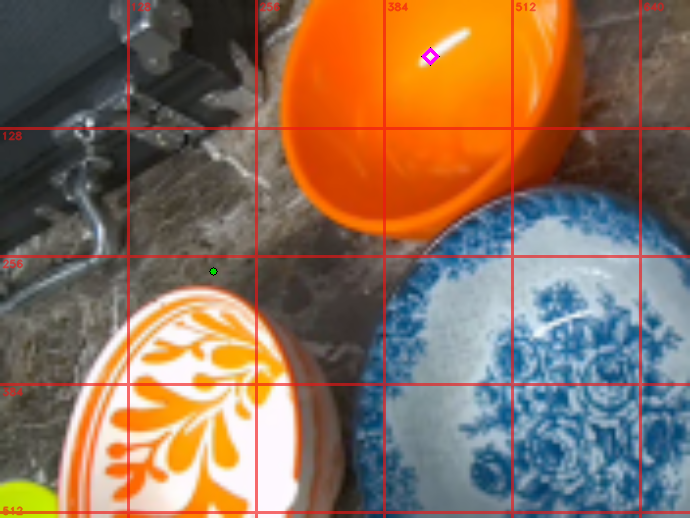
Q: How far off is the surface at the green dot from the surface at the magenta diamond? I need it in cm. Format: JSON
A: {"estimate_cm": 15.1}
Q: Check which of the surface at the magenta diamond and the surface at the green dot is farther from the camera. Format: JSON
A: {"estimate": "surface at the green dot"}
